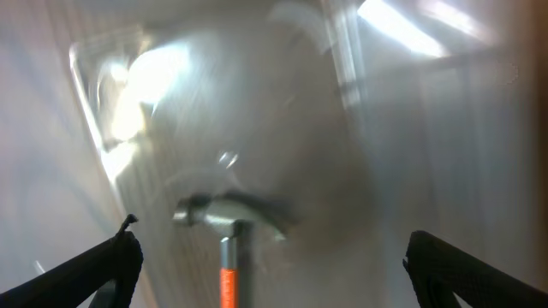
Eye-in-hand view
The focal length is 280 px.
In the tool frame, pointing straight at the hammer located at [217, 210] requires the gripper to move down.
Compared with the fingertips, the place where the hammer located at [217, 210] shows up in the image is higher.
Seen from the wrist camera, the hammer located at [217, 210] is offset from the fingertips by 3.5 centimeters left.
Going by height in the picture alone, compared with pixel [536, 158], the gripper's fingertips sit lower.
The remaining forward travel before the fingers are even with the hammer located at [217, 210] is 7.5 centimeters.
